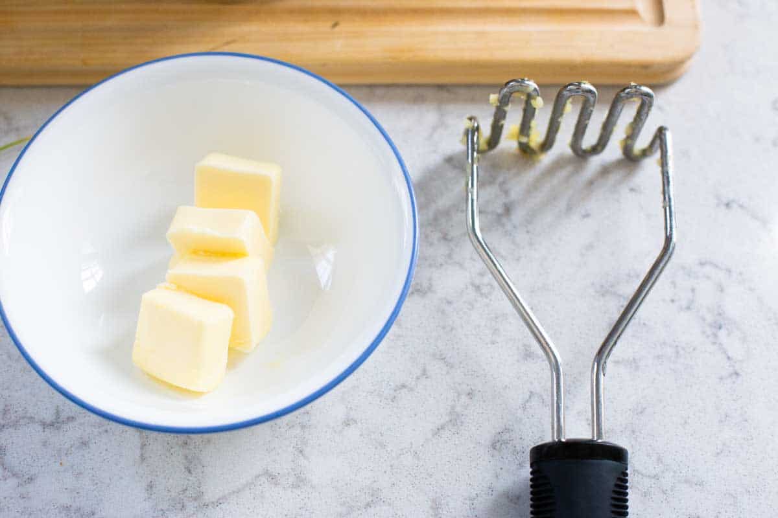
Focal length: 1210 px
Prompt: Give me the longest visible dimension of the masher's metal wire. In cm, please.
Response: 15.6 centimeters.

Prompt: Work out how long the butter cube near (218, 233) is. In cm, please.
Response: 4.1 centimeters.

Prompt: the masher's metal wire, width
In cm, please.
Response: 9.0 centimeters.

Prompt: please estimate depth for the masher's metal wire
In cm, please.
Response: 56.1 centimeters.

